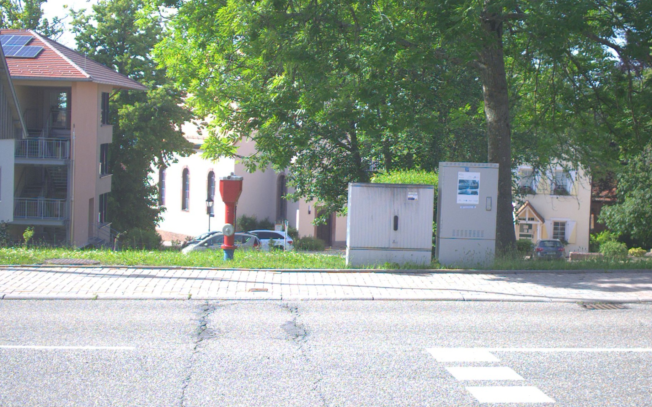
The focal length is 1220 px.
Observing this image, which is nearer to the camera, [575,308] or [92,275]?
[575,308]

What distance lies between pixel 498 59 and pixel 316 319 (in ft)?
27.6

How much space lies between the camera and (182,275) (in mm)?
14990

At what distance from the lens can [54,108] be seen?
68554mm

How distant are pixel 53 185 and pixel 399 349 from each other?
199 feet

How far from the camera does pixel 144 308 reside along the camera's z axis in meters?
12.7

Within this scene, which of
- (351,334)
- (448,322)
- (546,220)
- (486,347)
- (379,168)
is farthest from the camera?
(546,220)

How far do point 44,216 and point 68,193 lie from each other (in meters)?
6.36

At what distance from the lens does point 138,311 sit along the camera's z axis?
12.4 metres

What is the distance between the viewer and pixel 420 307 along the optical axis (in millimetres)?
13126

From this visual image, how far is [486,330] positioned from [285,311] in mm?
2228

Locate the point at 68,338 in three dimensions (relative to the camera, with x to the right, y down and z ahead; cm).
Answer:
(-223, 116, 1052)

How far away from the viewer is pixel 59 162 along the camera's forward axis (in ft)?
205

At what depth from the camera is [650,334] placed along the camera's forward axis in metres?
11.3

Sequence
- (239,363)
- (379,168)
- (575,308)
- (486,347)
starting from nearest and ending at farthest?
(239,363)
(486,347)
(575,308)
(379,168)

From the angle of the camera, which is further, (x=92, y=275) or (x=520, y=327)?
(x=92, y=275)

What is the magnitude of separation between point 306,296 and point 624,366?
477 cm

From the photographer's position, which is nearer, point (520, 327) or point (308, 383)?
point (308, 383)

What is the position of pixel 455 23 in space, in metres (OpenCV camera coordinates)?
(1.68, -2.32, 15.81)

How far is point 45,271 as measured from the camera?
593 inches

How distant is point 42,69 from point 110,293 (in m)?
51.3

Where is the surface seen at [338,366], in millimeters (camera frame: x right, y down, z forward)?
(101, 1254, 9419)

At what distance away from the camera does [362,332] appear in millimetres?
11119
